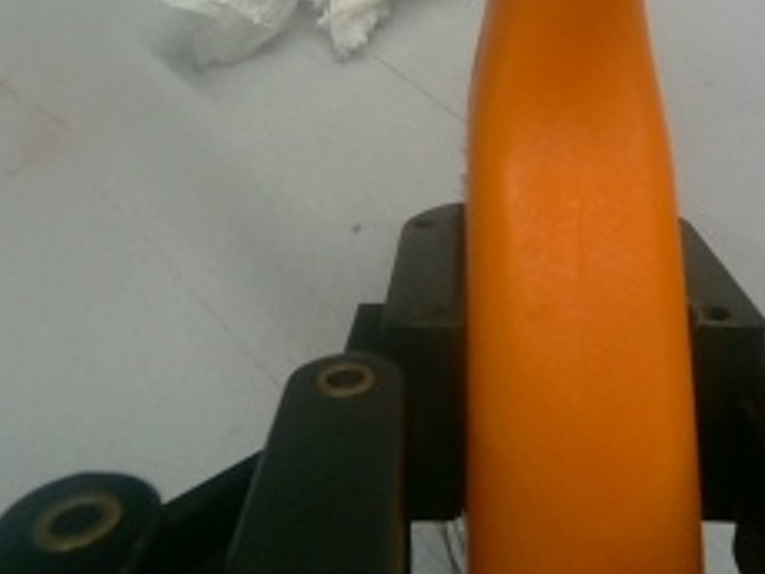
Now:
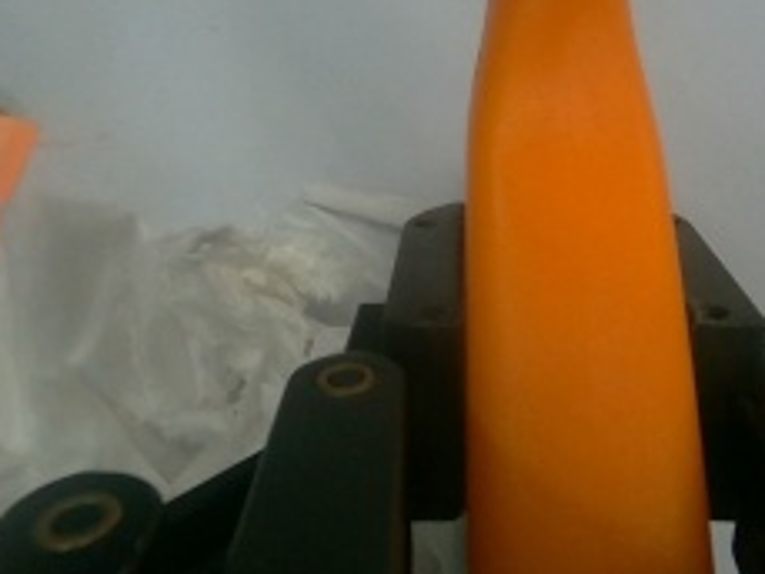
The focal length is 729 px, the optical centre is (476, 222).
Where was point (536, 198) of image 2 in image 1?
moved
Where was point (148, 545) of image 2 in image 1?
on the gripper
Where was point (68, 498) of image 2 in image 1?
on the gripper
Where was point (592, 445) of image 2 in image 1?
moved
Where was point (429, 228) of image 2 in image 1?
on the gripper
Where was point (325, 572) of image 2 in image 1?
on the gripper
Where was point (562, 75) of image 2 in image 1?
moved
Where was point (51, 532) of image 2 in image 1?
on the gripper
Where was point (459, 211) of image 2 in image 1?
on the gripper
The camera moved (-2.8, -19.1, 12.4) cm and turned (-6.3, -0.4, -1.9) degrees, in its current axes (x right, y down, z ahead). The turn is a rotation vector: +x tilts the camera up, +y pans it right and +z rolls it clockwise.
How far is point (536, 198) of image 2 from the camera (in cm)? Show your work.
In image 1: it moved, so can't triangulate
Estimated depth ≈ 8.1 cm
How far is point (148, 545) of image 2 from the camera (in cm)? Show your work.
In image 1: it moves with the camera, so can't triangulate
Estimated depth ≈ 5.7 cm
